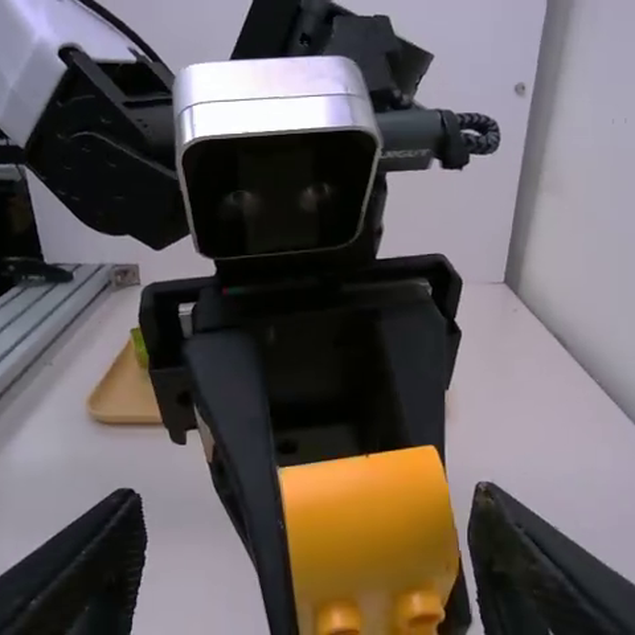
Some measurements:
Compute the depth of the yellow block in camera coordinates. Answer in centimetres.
Around 10 cm.
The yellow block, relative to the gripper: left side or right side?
From what I can see, right.
